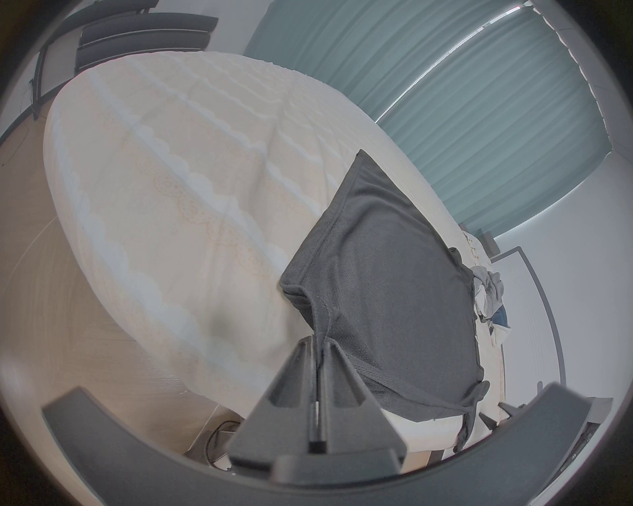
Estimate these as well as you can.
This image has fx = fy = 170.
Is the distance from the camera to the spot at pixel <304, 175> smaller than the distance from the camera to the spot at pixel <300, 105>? Yes.
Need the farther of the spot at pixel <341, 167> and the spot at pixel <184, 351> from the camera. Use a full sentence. Between the spot at pixel <341, 167> and the spot at pixel <184, 351>, the more distant from the lens is the spot at pixel <341, 167>.
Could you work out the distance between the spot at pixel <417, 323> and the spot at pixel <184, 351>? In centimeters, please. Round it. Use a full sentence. The Euclidean distance from the spot at pixel <417, 323> to the spot at pixel <184, 351> measures 23 centimetres.
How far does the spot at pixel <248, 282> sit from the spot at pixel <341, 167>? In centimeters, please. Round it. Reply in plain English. Straight-line distance, the spot at pixel <341, 167> to the spot at pixel <248, 282>: 22 centimetres.
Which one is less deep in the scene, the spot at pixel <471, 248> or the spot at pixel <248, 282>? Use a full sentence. Between the spot at pixel <471, 248> and the spot at pixel <248, 282>, the lens is nearest to the spot at pixel <248, 282>.
